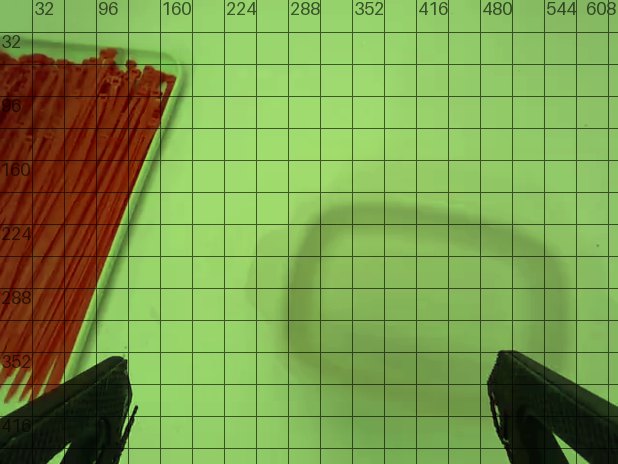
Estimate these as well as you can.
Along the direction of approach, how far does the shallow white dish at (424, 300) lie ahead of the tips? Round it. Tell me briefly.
Close to 16 cm.
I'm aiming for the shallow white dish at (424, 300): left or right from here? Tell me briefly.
My answer: right.
